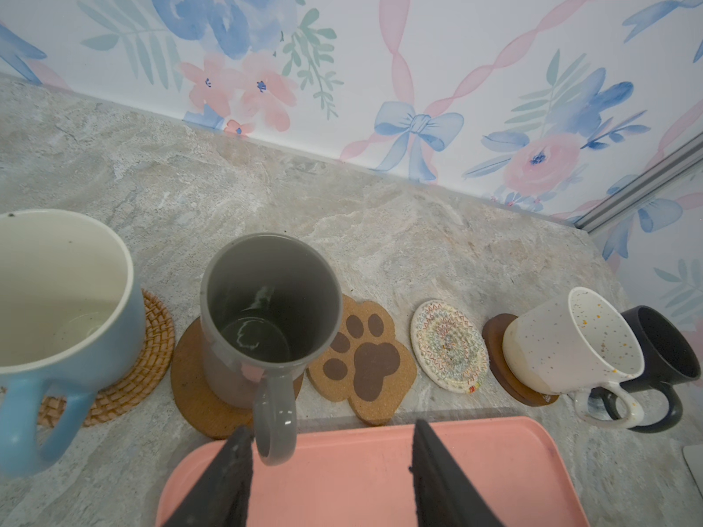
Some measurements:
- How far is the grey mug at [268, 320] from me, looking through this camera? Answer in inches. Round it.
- Approximately 10 in.
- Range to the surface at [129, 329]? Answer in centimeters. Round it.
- I'd say 16 cm.
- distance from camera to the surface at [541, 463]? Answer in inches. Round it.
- Close to 13 in.
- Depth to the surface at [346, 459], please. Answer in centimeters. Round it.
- Roughly 25 cm from the viewpoint.
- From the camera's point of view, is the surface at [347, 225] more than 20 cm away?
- Yes
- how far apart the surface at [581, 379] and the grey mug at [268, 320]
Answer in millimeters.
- About 310 mm, straight-line.
